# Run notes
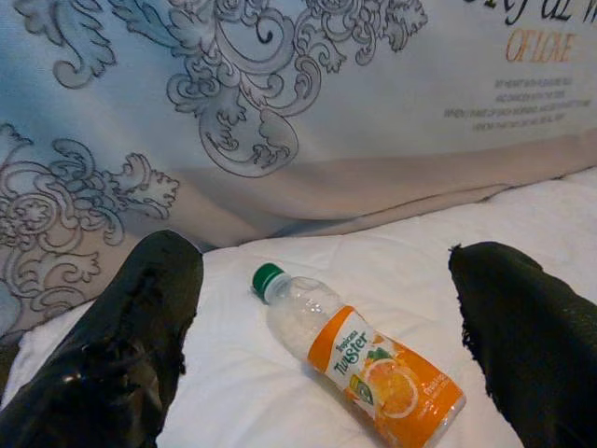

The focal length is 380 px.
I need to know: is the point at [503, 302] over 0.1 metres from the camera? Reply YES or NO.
NO
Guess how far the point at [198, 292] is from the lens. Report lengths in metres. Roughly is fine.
0.10
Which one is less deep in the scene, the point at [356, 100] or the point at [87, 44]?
point at [87, 44]
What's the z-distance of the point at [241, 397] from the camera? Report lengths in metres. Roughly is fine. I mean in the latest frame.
0.27
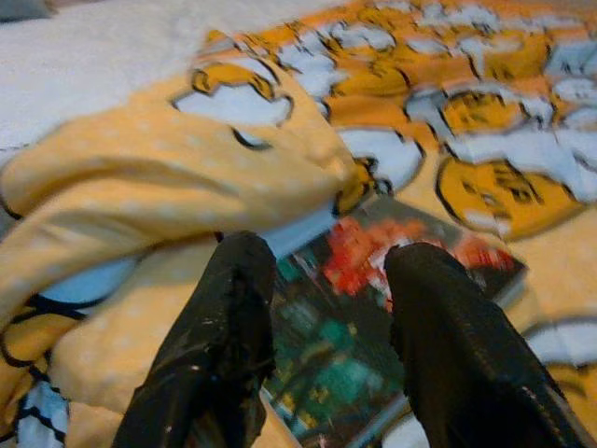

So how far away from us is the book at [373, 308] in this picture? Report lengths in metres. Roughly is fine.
0.26
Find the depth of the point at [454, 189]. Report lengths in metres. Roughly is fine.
0.37
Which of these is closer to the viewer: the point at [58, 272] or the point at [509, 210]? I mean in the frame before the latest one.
point at [58, 272]
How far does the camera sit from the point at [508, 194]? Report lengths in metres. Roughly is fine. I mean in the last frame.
0.36
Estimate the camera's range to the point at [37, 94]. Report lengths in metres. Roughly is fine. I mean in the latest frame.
0.63
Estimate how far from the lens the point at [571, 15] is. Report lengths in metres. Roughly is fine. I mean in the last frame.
0.85
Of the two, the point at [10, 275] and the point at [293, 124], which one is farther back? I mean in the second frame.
point at [293, 124]
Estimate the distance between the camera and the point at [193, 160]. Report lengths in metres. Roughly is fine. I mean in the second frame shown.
0.29
